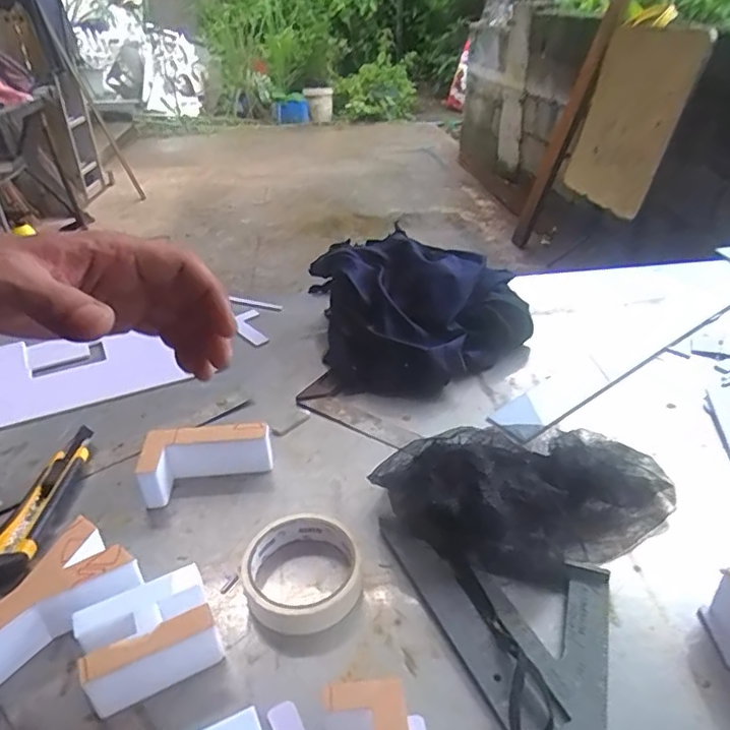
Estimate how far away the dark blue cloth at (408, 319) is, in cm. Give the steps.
Endpoints: (325, 312), (530, 311)
Physical size ≈ 25.3 cm
Size in pixels = √((530 - 325)² + (312 - 311)²) = 205 px
Focal length ≈ 580 px
Depth = focal length × physical size / size in pixels = 580 × 25.3 / 205 = 71.6 cm
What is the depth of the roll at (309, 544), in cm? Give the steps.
Endpoints: (300, 514), (300, 636)
Physical size ≈ 9.2 cm
Size in pixels = 636 - 514 = 122 px
Depth = focal length × physical size / size in pixels = 580 × 9.2 / 122 = 43.7 cm
